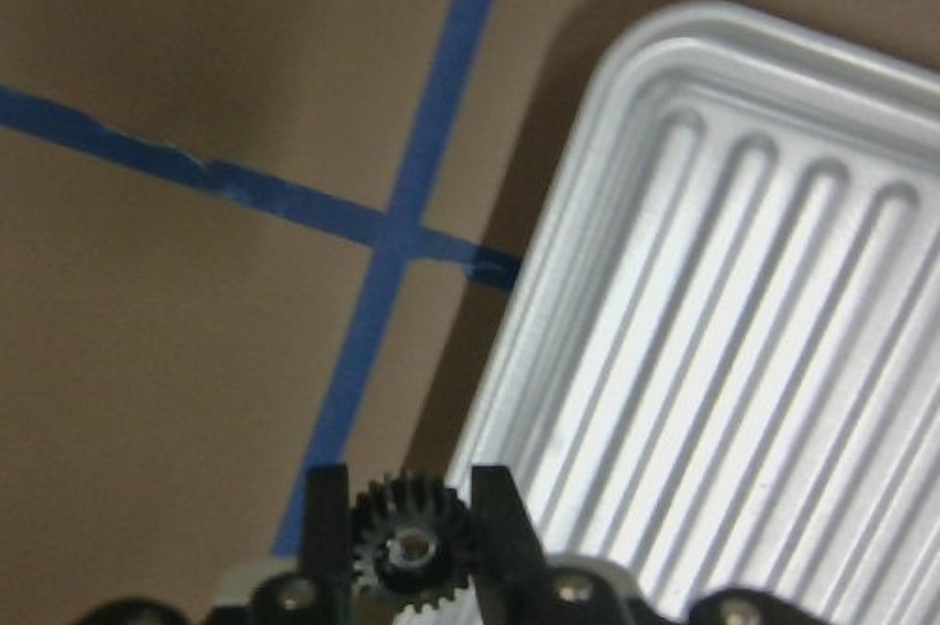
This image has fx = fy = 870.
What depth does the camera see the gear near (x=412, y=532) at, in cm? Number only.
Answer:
13.7
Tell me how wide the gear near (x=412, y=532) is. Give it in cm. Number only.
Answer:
1.8
